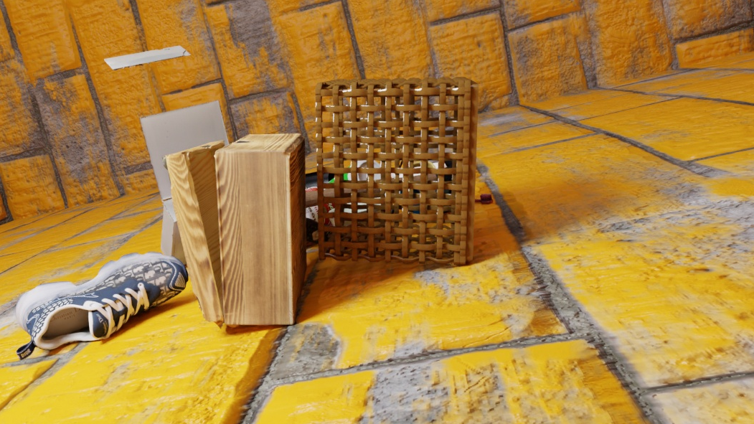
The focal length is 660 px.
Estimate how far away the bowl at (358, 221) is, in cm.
120.9
